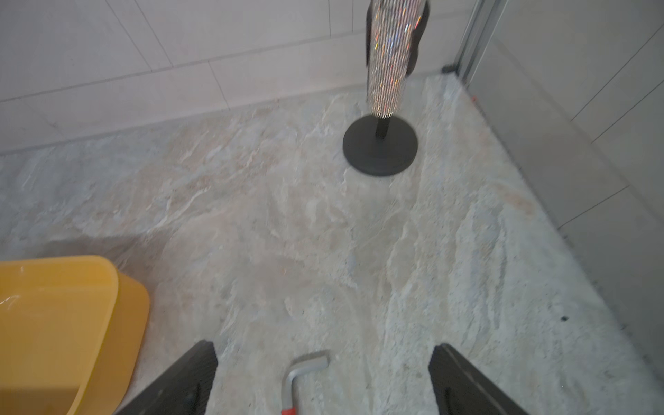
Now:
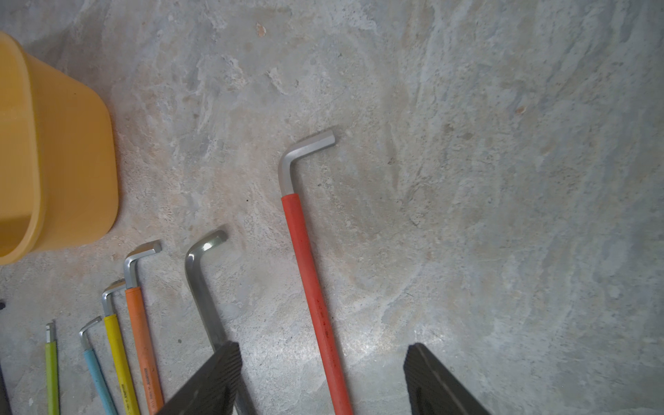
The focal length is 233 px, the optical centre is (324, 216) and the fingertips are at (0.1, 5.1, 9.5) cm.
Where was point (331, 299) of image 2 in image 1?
out of view
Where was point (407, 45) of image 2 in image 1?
[376, 302]
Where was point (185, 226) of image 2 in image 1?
out of view
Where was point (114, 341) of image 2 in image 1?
out of view
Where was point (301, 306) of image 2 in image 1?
out of view
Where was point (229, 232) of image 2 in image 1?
out of view
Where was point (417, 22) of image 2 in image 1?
[382, 289]
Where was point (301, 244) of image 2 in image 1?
out of view
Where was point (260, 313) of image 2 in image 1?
out of view
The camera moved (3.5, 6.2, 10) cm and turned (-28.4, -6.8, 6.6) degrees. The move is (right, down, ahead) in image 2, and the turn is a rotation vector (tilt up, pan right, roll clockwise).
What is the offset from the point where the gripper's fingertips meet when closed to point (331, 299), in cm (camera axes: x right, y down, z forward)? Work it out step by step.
In image 1: out of view, so can't triangulate
Depth ≈ 18.4 cm
Right of the camera ≈ 0.6 cm
Down from the camera ≈ 6.1 cm
From the fingertips = (right, down, depth) - fingertips = (0.6, 6.1, 18.4) - (0.1, 5.1, 9.5) = (0.5, 1.0, 8.9) cm
Would closing now pinch that exact spot? no
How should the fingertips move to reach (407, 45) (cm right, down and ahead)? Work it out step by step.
In image 1: (376, 302)
Lens distortion: small, but non-square pixels can throw off triangulation
Depth ≈ 16.9 cm
Right of the camera ≈ 6.1 cm
Down from the camera ≈ -11.6 cm
From the fingertips = (right, down, depth) - fingertips = (6.1, -11.6, 16.9) - (0.1, 5.1, 9.5) = (6.0, -16.7, 7.4) cm
Would closing now pinch that exact spot? no
